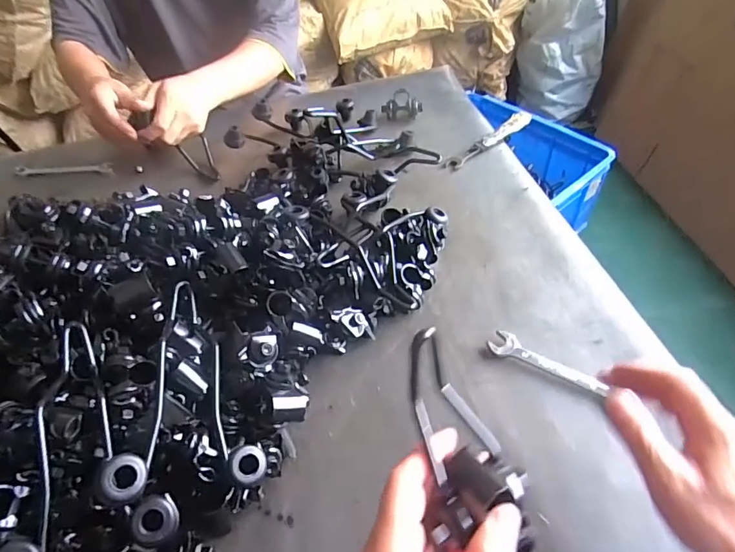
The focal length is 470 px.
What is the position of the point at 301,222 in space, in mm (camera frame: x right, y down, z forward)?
(-78, -64, 554)

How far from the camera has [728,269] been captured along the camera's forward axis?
1.443m

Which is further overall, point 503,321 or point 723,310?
point 723,310

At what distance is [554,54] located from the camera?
1.820m

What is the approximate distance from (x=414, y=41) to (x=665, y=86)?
2.955ft

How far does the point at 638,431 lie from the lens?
0.304 metres

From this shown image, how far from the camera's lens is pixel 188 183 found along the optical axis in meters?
0.742

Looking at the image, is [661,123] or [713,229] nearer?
[713,229]

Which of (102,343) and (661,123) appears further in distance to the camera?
(661,123)

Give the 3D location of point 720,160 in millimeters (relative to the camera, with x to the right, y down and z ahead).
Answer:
(1069, -349, 1413)

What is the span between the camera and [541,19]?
1791 millimetres

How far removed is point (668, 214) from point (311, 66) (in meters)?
1.445

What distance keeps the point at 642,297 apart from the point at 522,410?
1.278 meters

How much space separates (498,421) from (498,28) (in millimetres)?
1705

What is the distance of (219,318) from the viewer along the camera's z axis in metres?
0.501

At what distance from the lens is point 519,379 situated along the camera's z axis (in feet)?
1.551

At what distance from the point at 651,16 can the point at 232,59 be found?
5.217 ft

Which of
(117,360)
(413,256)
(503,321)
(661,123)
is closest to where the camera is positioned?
(117,360)

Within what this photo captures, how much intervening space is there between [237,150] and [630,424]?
26.97 inches

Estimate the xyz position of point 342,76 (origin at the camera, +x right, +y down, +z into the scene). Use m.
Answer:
(-0.106, -0.846, 1.981)

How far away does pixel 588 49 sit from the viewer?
1.757 meters

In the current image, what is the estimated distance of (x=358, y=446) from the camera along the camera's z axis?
1.492 feet

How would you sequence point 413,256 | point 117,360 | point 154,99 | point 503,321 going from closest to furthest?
point 117,360, point 503,321, point 413,256, point 154,99
